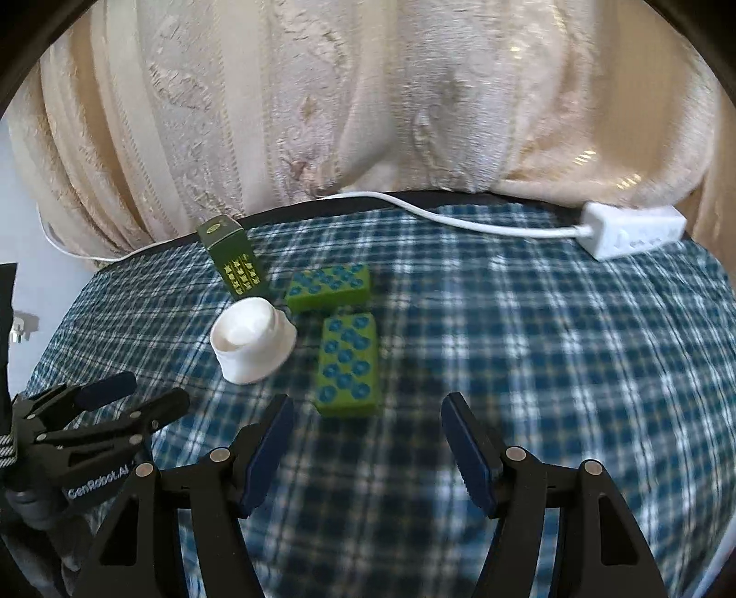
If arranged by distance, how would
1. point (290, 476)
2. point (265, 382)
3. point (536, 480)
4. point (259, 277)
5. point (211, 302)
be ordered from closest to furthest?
point (536, 480)
point (290, 476)
point (265, 382)
point (259, 277)
point (211, 302)

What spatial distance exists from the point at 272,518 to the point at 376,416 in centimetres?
7.8

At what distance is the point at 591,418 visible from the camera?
4.34 inches

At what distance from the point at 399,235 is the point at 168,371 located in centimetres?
23.4

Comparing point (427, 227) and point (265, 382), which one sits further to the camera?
point (427, 227)

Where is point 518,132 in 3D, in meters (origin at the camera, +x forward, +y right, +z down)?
(0.179, 0.128, -0.165)

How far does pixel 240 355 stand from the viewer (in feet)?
0.522

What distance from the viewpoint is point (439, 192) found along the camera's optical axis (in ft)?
0.919

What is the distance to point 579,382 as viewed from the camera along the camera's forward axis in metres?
0.126

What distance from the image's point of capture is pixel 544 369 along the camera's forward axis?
0.138m

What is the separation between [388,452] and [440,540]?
0.051 meters

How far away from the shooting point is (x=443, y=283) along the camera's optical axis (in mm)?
197

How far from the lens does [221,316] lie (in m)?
0.184

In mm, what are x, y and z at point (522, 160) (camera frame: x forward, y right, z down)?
(221, 154, -164)

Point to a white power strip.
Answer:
(634,229)

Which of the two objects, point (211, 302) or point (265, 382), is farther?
point (211, 302)

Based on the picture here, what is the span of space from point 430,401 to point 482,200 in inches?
8.88

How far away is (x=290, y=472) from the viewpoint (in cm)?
12.7
